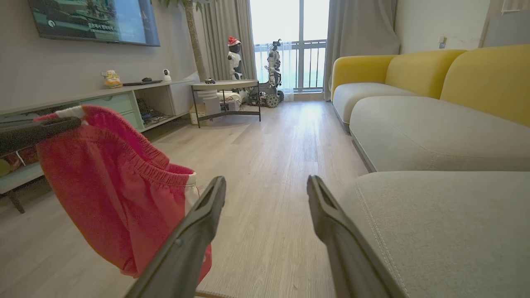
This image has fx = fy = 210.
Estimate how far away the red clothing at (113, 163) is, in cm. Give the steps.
Physical size ≈ 12.2 cm
Edge pixels: (71, 218), (137, 132)
Size in the image = sqrt((137 - 71)^2 + (218 - 132)^2) = 108 px
Distance from the camera = focal length * physical size / size in the image = 210 * 12.2 / 108 = 23.7 cm
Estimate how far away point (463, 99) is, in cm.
121.3
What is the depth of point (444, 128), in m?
0.741
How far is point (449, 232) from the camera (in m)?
0.297
